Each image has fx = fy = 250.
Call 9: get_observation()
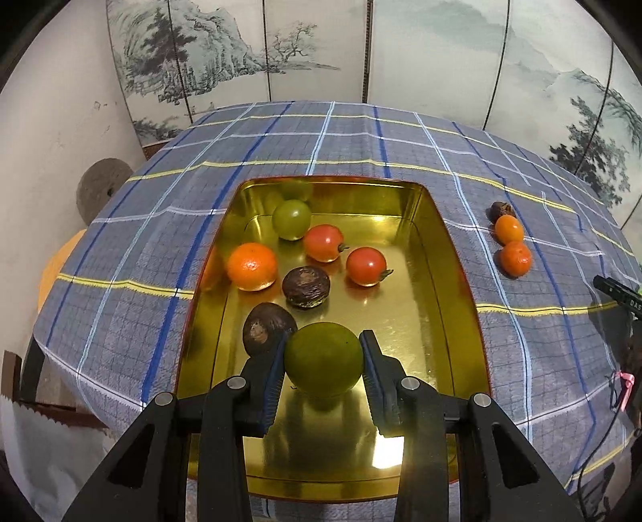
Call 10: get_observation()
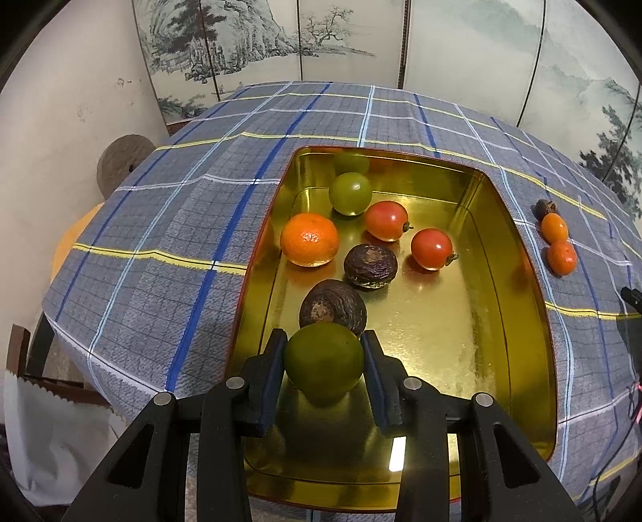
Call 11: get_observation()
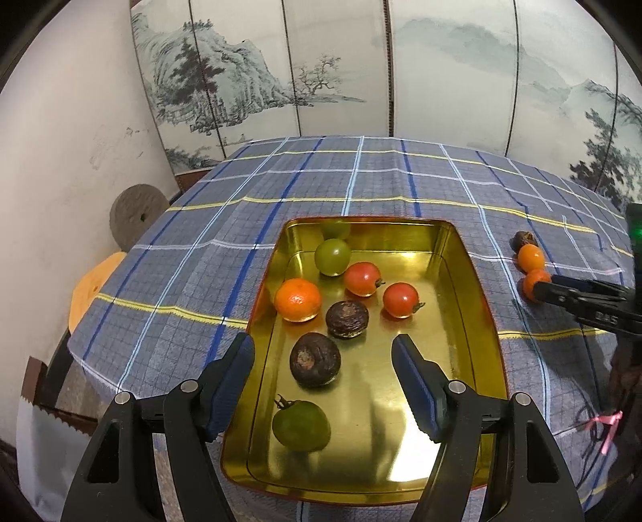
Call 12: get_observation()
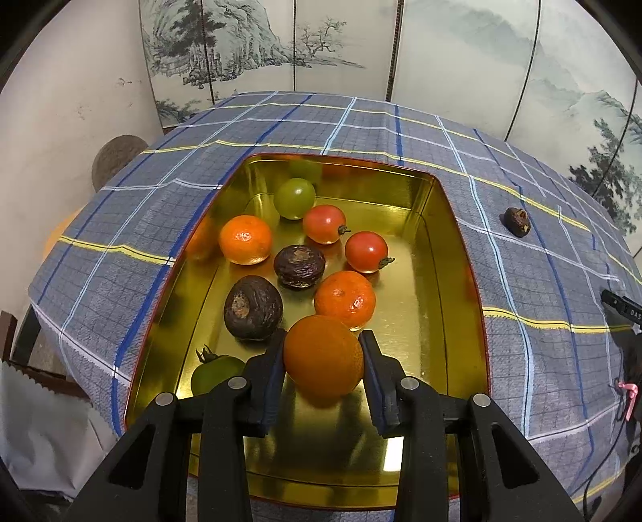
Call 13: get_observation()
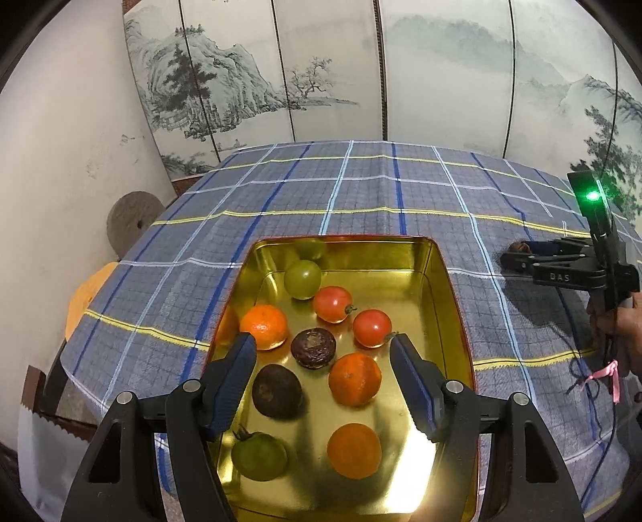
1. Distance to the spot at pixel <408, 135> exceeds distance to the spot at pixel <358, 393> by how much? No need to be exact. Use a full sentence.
The spot at pixel <408, 135> sits deeper in the scene than the spot at pixel <358, 393>, by 0.63 metres.
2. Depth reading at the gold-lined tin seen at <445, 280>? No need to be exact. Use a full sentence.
From the viewpoint of this photo, the gold-lined tin seen at <445, 280> is 0.18 metres away.
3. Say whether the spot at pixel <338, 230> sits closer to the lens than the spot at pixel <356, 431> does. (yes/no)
No.
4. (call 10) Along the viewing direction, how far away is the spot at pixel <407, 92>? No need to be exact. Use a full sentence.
In camera coordinates, the spot at pixel <407, 92> has a depth of 0.45 metres.
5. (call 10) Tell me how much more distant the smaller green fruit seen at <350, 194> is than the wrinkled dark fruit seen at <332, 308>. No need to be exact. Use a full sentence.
Relative to the wrinkled dark fruit seen at <332, 308>, the smaller green fruit seen at <350, 194> is further back by 0.05 metres.
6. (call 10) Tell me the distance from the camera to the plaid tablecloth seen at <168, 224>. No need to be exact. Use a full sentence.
From the lens, the plaid tablecloth seen at <168, 224> is about 0.21 metres away.
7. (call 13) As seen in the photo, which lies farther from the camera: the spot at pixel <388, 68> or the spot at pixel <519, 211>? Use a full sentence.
Comparing the spot at pixel <519, 211> and the spot at pixel <388, 68>, the more distant object is the spot at pixel <388, 68>.
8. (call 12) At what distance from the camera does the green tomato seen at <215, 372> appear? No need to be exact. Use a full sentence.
Seen from the camera, the green tomato seen at <215, 372> lies at a depth of 0.11 metres.
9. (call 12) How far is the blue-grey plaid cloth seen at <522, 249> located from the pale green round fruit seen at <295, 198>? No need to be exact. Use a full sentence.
Going straight from the blue-grey plaid cloth seen at <522, 249> to the pale green round fruit seen at <295, 198> covers 0.26 metres.
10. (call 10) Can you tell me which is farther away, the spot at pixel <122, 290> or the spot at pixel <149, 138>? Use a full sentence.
Of the two, the spot at pixel <122, 290> and the spot at pixel <149, 138>, the farther is the spot at pixel <149, 138>.
